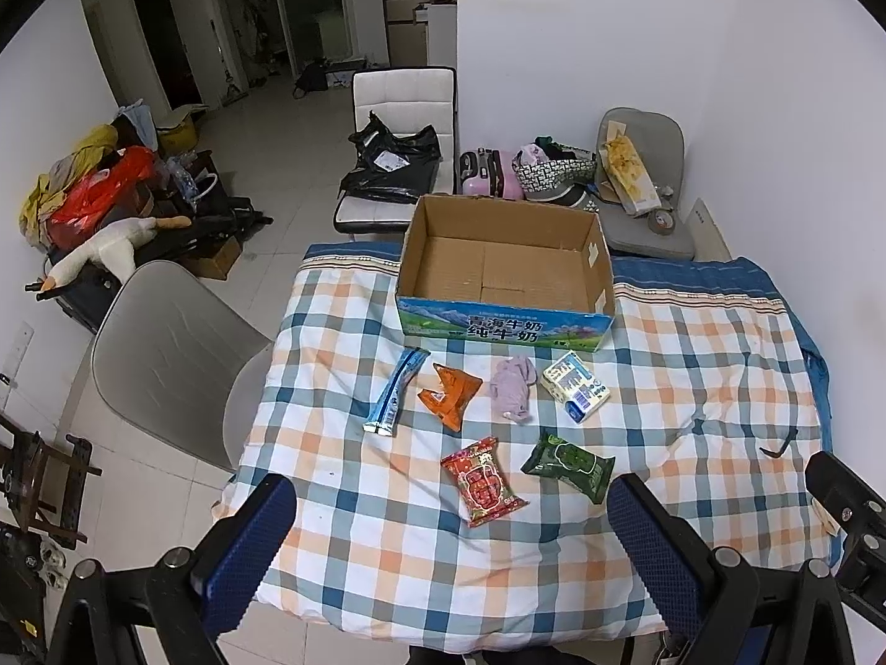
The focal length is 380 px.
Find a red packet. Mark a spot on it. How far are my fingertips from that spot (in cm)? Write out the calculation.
Where the fingertips would meet: pixel (448, 463), depth ~ 13.1 cm
Red packet: pixel (482, 481), depth ~ 50.7 cm
Forward = object depth - fingertip depth = 50.7 - 13.1 = 37.6 cm
Right of the fingertips ~ 4.6 cm
Down from the fingertips ~ 12.8 cm
Total distance = sqrt(forward**2 + right**2 + down**2) = sqrt(37.6**2 + 4.6**2 + 12.8**2) = 40.0 cm
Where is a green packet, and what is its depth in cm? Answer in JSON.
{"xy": [569, 466], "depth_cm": 49.5}
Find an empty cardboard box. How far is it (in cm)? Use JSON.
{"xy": [503, 316], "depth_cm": 57.3}
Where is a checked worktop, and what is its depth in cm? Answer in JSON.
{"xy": [726, 378], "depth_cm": 58.7}
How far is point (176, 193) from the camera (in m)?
1.59
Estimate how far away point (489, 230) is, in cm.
73.6
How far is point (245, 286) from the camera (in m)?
1.72
